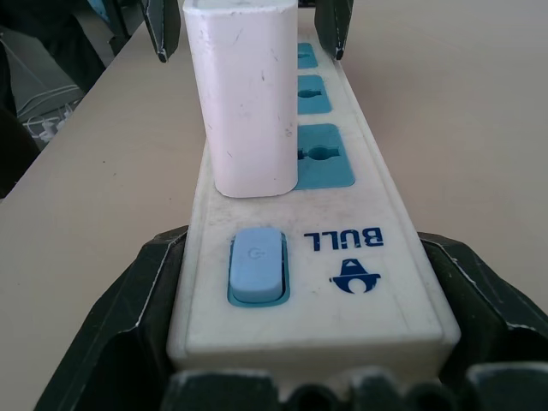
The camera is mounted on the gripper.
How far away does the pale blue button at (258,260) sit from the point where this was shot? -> approximately 7.0 cm
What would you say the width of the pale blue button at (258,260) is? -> approximately 1.0 cm
